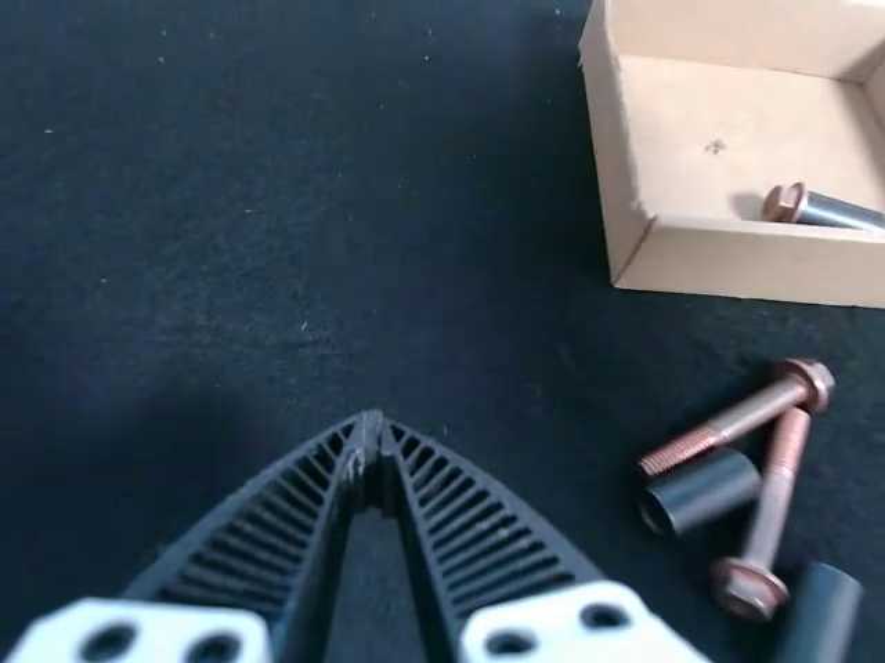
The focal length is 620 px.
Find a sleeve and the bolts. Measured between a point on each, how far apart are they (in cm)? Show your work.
Sleeve: at (700, 492), depth: about 18.2 cm
Bolts: at (739, 417), depth: about 20.0 cm
Difference across the image: about 2.8 cm
Depth difference = 20.0 - 18.2 = 1.8 cm
Total distance = sqrt(difference across the image^2 + depth difference^2) = sqrt(2.8^2 + 1.8^2) = 3.3 cm
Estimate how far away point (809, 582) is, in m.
0.172
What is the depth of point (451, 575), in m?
0.086
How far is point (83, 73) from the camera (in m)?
0.275
